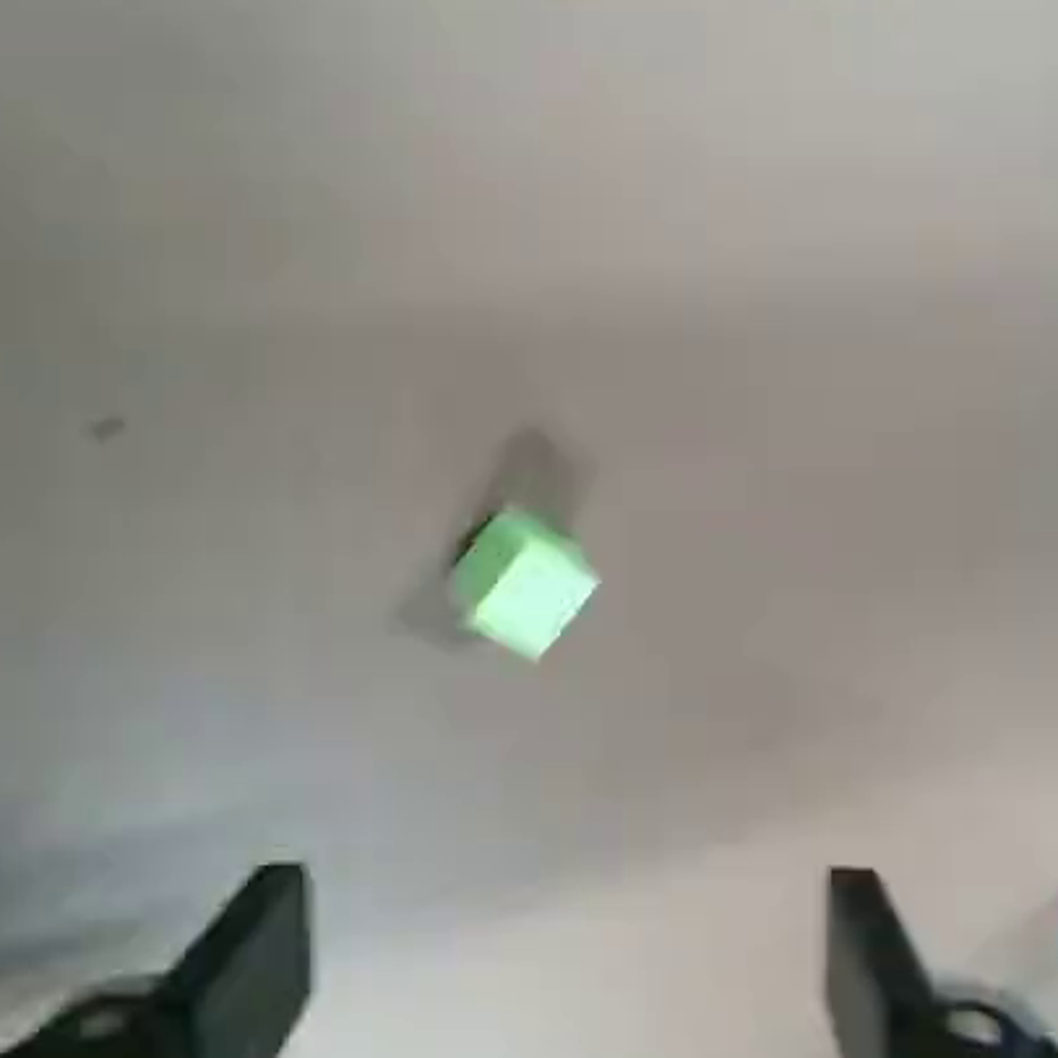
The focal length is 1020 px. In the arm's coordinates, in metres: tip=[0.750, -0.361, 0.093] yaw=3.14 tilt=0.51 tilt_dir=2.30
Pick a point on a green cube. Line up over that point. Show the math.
Green cube: pixel (522, 582)
Spot straight below the gripper: (460, 622)
Error right in the image ≈ 0.010 m
Error up in the image ≈ 0.018 m
Image right, in the arm's axes = (cos(yaw), sin(yaw)) = (cos(3.14), sin(3.14)) = (-1.000, 0.002)
Image up, in the arm's axes = (-sin(yaw), cos(yaw)) = (-0.002, -1.000)
Move = error right × image right + error up × image up = 0.010 × (-1.000, 0.002) + 0.018 × (-0.002, -1.000) = (-0.010, -0.018) m
Target = tip + move = (0.750, -0.361) + (-0.010, -0.018) = (0.740, -0.379) m
Distance to move = √((-0.010)² + (-0.018)²) = 0.021 m
Lined up before moving (within 0.02 m)? 0.021 ≥ 0.02, so no
